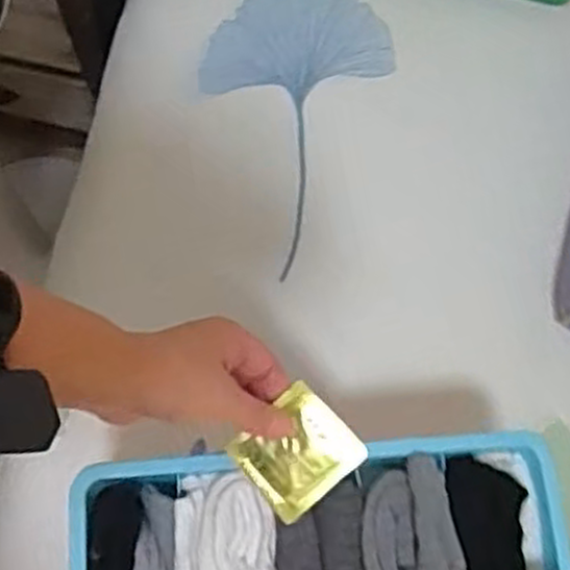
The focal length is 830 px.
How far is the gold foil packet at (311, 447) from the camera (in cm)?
50.6
